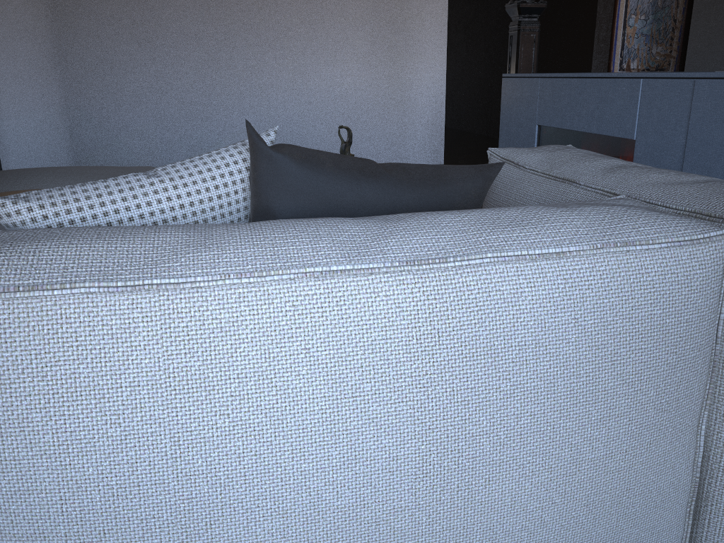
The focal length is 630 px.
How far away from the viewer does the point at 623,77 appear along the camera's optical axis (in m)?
2.71

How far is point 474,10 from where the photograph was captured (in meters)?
8.85

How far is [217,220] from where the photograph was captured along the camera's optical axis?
1035 millimetres

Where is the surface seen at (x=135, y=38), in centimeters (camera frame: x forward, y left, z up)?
(525, 190, 199)

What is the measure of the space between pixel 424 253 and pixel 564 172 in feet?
2.48

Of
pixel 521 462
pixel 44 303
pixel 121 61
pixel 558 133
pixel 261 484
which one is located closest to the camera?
pixel 44 303

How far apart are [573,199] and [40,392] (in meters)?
1.04

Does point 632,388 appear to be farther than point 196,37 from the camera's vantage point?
No

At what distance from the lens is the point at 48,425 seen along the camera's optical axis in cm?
69

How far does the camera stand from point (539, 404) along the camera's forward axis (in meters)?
0.81

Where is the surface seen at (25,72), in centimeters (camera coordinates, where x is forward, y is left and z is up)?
(515, 276, 167)

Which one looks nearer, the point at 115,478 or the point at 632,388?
the point at 115,478

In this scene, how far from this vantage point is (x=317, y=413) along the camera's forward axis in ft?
2.44

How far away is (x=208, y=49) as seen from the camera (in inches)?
212

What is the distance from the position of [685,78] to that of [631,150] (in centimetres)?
41

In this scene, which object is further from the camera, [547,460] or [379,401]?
[547,460]

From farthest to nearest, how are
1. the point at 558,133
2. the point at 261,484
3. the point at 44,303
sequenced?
the point at 558,133, the point at 261,484, the point at 44,303

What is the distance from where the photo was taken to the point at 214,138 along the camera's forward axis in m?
5.62

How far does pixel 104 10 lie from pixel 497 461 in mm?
5464

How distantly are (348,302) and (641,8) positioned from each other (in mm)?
6501

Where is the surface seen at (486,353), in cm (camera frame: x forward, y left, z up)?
(78, -15, -10)

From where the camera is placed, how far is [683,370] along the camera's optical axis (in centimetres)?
87

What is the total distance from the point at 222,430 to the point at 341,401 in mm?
143
